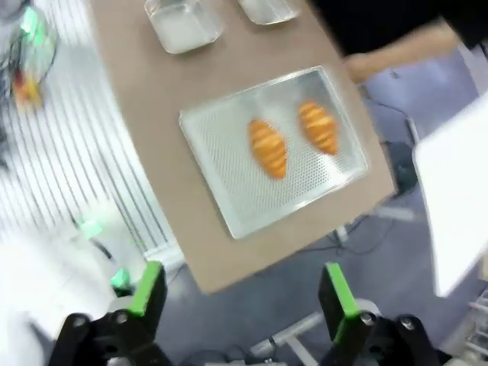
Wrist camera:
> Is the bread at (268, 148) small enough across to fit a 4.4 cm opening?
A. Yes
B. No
B.
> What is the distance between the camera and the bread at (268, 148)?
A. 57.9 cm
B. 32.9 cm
A.
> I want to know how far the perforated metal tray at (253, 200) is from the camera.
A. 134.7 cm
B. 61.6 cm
B.
